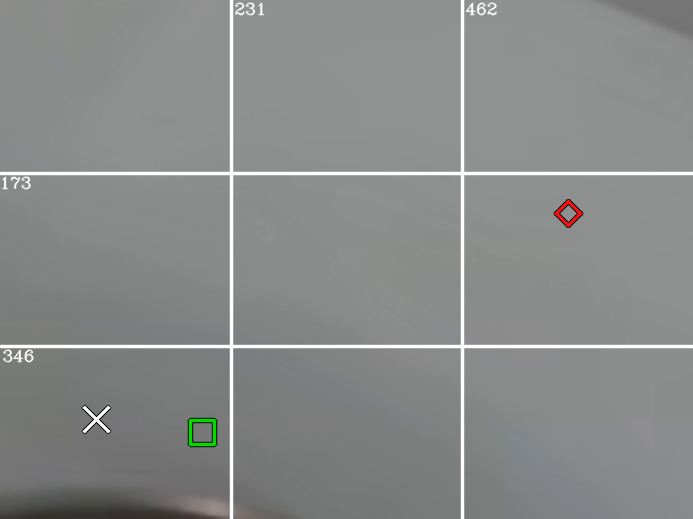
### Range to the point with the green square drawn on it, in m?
About 0.368 meters.

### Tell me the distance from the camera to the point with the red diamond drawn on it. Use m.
About 0.405 meters.

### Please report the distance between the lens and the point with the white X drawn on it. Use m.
About 0.372 meters.

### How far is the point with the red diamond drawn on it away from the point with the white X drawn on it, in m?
About 0.147 meters.

